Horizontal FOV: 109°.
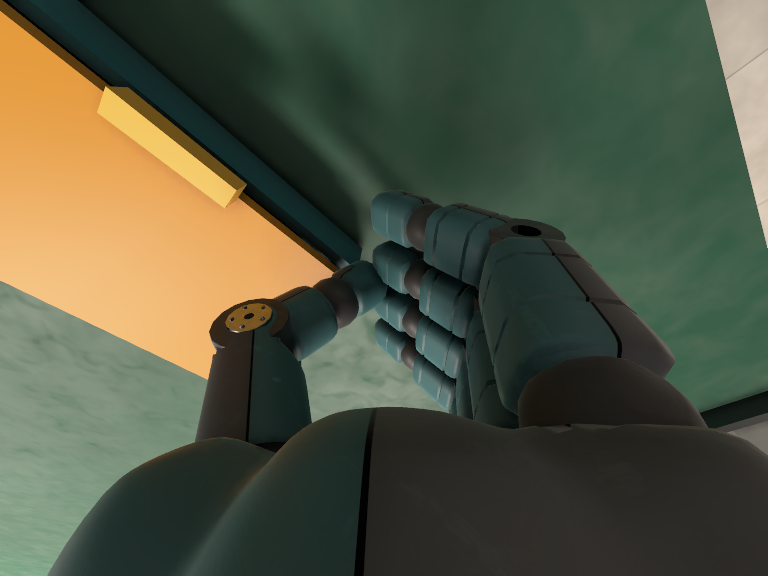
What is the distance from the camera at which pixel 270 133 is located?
0.587 feet

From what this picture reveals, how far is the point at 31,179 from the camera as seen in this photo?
0.15m

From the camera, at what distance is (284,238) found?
6.52 inches

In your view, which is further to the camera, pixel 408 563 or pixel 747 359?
pixel 747 359

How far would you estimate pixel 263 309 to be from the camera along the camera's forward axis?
0.388ft

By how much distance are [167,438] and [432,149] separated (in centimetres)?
53.3

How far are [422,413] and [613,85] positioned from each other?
22.4cm

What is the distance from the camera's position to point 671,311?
0.836ft

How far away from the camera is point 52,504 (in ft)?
1.92

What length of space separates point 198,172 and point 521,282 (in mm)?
152

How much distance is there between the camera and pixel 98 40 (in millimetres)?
137

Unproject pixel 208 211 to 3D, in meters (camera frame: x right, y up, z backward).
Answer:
(-0.101, 0.044, -0.157)

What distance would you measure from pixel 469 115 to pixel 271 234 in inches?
5.63

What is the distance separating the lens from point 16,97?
5.03 inches

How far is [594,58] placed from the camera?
0.15 meters

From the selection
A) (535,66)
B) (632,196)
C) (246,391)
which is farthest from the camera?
(632,196)

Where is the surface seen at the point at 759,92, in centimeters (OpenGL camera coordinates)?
(106.3, 55.4, -77.3)

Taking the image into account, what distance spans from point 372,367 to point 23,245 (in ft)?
0.92

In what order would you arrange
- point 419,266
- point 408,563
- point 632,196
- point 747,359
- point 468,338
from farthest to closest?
point 747,359 → point 632,196 → point 419,266 → point 468,338 → point 408,563

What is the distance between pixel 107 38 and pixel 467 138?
8.08 inches

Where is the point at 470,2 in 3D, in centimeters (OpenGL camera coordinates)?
(4.5, 14.9, -14.3)

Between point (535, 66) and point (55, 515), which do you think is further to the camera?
point (55, 515)

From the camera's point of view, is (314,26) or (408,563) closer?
(408,563)
